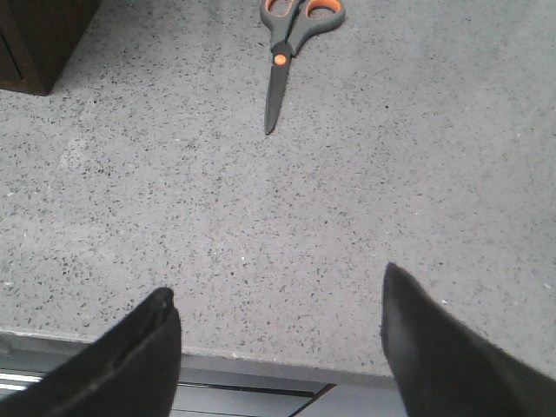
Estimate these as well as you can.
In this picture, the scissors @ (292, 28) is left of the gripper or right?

Right

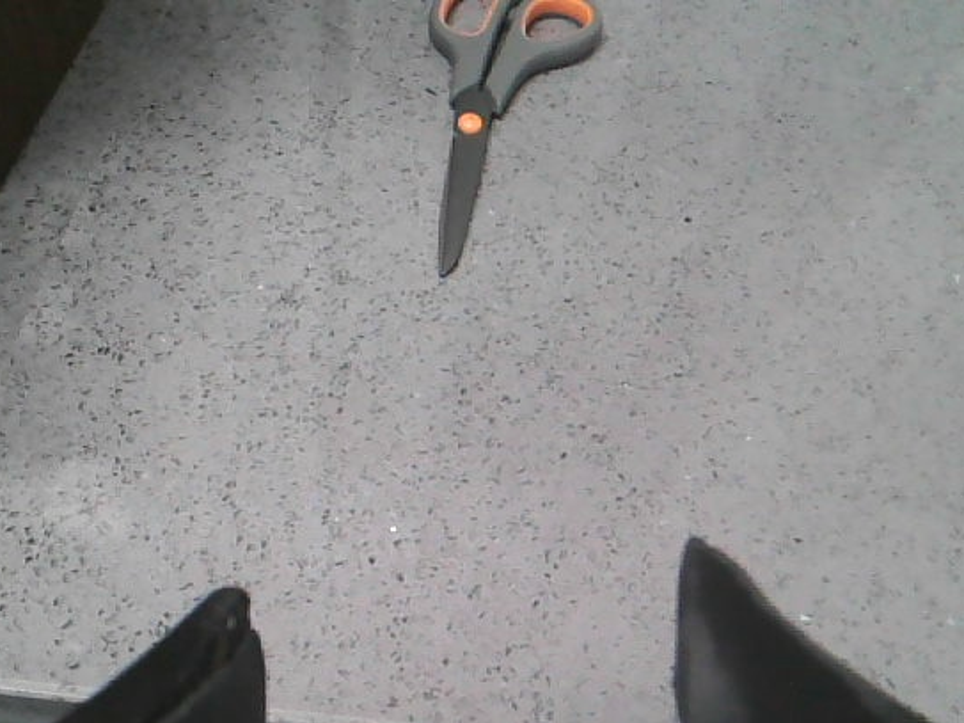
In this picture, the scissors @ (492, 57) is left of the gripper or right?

Right

